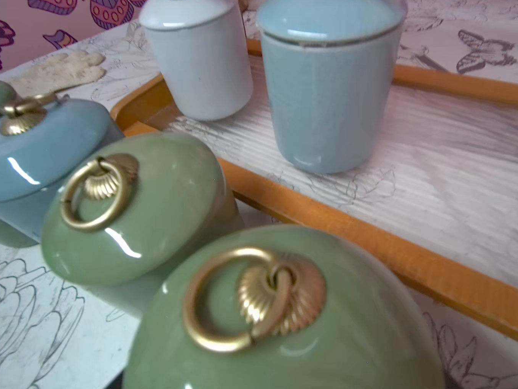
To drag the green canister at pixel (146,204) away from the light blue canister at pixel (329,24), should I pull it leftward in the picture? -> Yes.
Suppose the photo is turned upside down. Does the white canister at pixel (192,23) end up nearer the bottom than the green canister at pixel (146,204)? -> Yes.
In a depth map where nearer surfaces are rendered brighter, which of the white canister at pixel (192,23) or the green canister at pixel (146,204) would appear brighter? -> The green canister.
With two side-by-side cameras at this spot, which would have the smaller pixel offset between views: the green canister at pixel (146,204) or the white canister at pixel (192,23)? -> The white canister.
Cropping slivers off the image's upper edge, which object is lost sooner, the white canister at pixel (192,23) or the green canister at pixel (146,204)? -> The white canister.
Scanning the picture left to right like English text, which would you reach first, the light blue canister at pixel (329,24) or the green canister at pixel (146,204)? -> The green canister.
